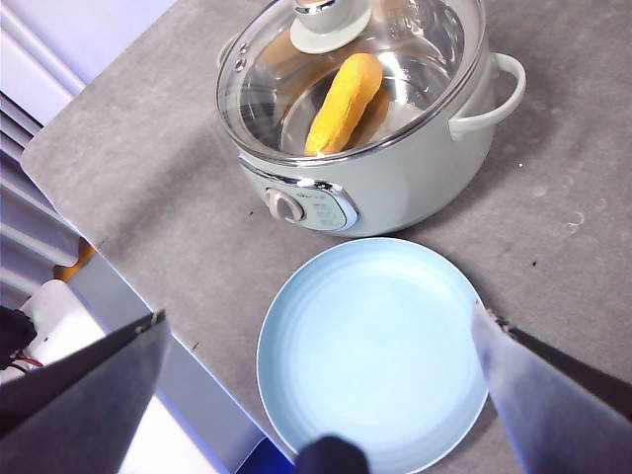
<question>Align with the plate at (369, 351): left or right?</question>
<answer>right</answer>
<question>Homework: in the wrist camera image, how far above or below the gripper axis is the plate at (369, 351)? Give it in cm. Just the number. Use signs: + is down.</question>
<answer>+16.2</answer>
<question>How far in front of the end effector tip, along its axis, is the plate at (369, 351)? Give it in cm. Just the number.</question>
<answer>21.0</answer>
